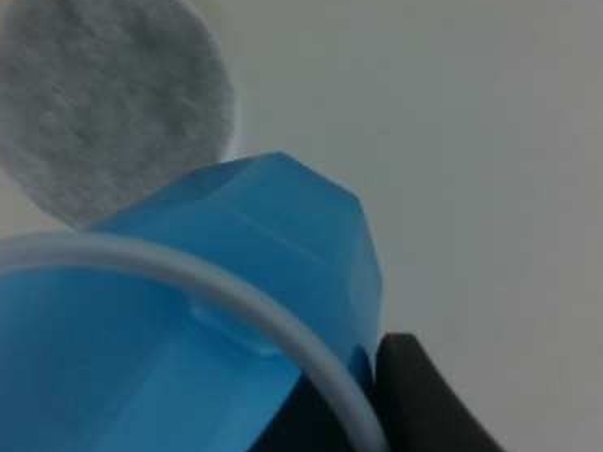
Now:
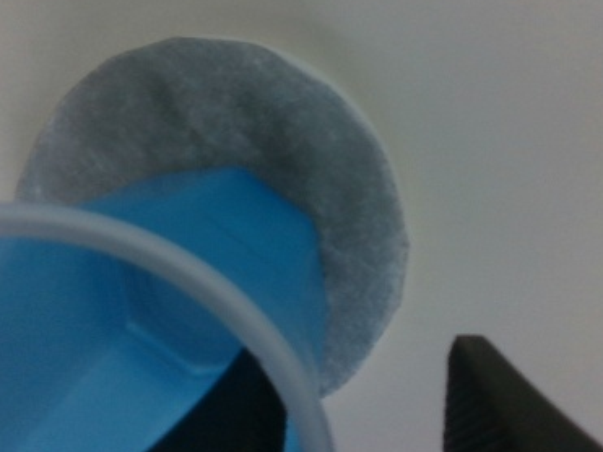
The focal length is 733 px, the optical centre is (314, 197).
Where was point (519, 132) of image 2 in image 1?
[290, 10]
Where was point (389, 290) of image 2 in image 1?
[219, 120]
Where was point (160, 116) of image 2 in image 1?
[65, 19]
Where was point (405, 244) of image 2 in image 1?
[227, 90]
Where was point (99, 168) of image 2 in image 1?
[30, 57]
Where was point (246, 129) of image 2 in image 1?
[119, 21]
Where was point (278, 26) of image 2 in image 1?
out of view
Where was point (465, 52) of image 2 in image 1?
out of view
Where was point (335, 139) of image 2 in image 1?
[174, 22]
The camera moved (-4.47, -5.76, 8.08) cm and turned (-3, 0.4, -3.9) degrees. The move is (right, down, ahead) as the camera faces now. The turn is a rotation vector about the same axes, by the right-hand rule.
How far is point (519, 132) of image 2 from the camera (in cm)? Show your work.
In image 1: (290, 10)
Lens distortion: small
With the camera's turn undone = (290, 10) rotated by (3, -0.4, 3.9) degrees = (299, -33)
Shift in x = 299 - 519 = -220 px
Pixels from centre = 299 - 314 = -15 px
Depth = (focal length * move right - pixels from centre * move ahead) / shift = (733 * (-4.47) - (-15) * 8.08) / (-220) = (-3276.51 - (-121.2)) / (-220) = -3155.31 / (-220) = 14.3 cm
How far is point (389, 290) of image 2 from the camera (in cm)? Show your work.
In image 1: (219, 120)
Lens distortion: small
With the camera's turn undone = (219, 120) rotated by (3, -0.4, 3.9) degrees = (220, 74)
Shift in y = 74 - 290 = -216 px
Pixels from centre = 74 - 197 = -123 px
Depth = (focal length * move down - pixels from centre * move ahead) / shift = (733 * (-5.76) - (-123) * 8.08) / (-216) = (-4222.08 - (-993.84)) / (-216) = -3228.24 / (-216) = 14.9 cm
